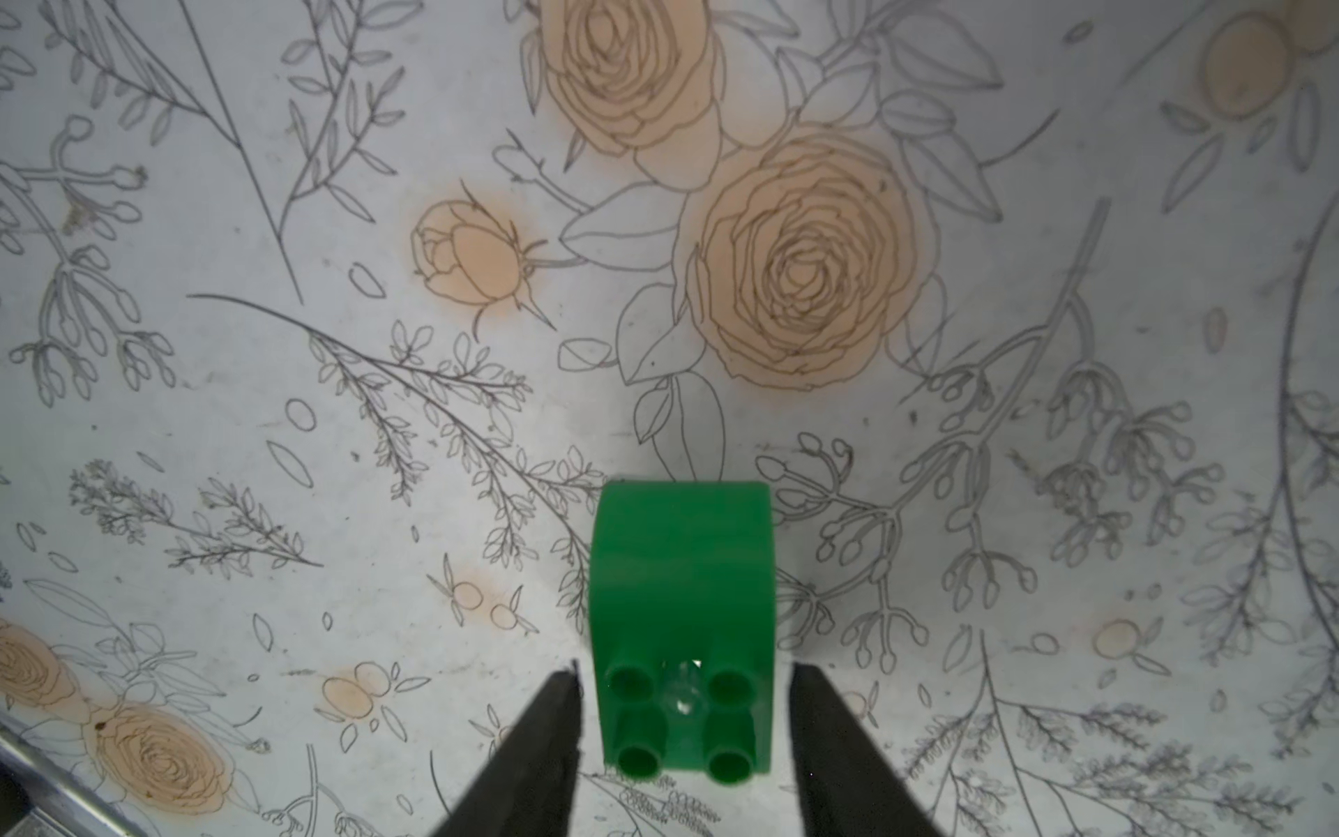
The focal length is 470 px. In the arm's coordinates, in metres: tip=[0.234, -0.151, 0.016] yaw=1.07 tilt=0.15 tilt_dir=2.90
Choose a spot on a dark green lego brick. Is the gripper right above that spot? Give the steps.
Dark green lego brick: at (683, 579)
Going straight down, the gripper lands at: (677, 687)
Error right in the picture ≈ 0.001 m
Error up in the picture ≈ 0.033 m
Picture right, in the arm's axes = (cos(yaw), sin(yaw)) = (cos(1.07), sin(1.07)) = (0.480, 0.877)
Picture up, in the arm's axes = (-sin(yaw), cos(yaw)) = (-0.877, 0.480)
Move = error right × picture right + error up × picture up = 0.001 × (0.480, 0.877) + 0.033 × (-0.877, 0.480) = (-0.028, 0.017) m
Target = tip + move = (0.234, -0.151) + (-0.028, 0.017) = (0.206, -0.134) m
Length of the move = √((-0.028)² + 0.017²) = 0.033 m
Lined up (within 0.02 m)? 0.033 ≥ 0.02, so no
